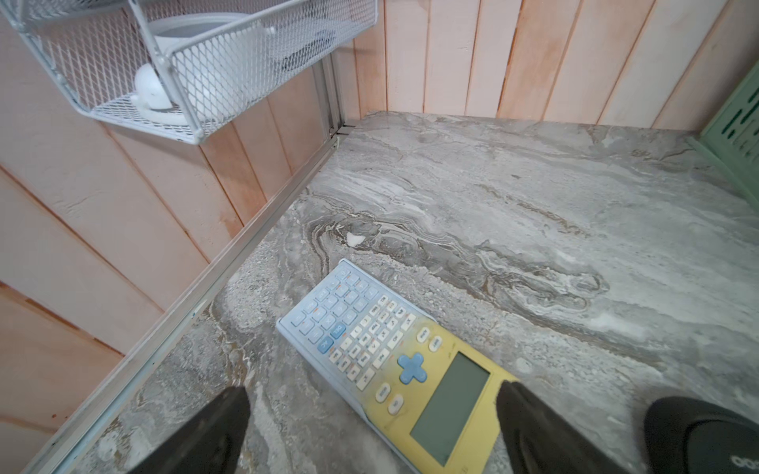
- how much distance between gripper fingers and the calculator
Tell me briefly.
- About 0.091 meters from the calculator.
